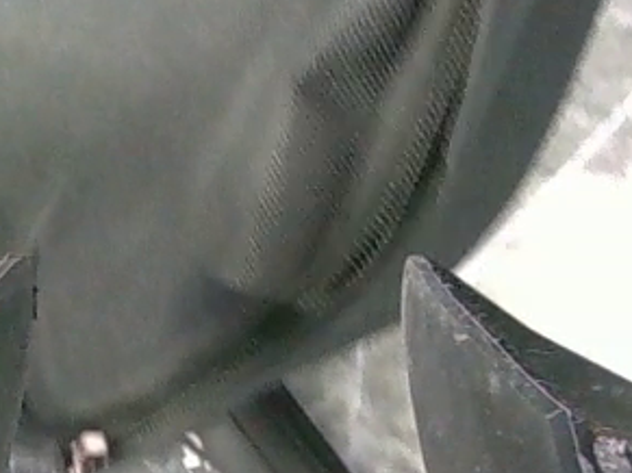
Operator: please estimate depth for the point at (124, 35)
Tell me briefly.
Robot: Looking through the camera, the point at (124, 35) is about 7.4 in away.
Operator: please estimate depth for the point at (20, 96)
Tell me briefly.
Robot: Looking through the camera, the point at (20, 96) is about 8.2 in away.
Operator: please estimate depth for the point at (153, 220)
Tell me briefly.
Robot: Looking through the camera, the point at (153, 220) is about 7.9 in away.
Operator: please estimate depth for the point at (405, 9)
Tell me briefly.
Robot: Looking through the camera, the point at (405, 9) is about 6.1 in away.
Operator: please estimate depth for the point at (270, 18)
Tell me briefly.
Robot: Looking through the camera, the point at (270, 18) is about 6.6 in away.
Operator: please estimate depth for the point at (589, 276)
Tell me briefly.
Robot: Looking through the camera, the point at (589, 276) is about 10.1 in away.
